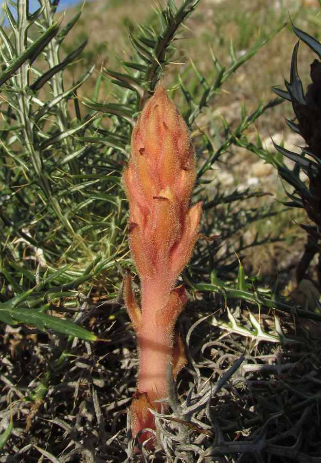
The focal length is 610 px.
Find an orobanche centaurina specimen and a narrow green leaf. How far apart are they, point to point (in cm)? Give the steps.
Orobanche centaurina specimen: pixel (159, 246), depth ~ 29.1 cm
Narrow green leaf: pixel (56, 68), depth ~ 32.1 cm
Gap in the image plane ~ 10.8 cm
Depth gap = 32.1 - 29.1 = 3.0 cm
Total distance = sqrt(gap in the image plane**2 + depth gap**2) = sqrt(10.8**2 + 3.0**2) = 11.2 cm
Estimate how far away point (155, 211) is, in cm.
28.5
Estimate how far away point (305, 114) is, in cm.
28.7
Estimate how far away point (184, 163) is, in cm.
29.3
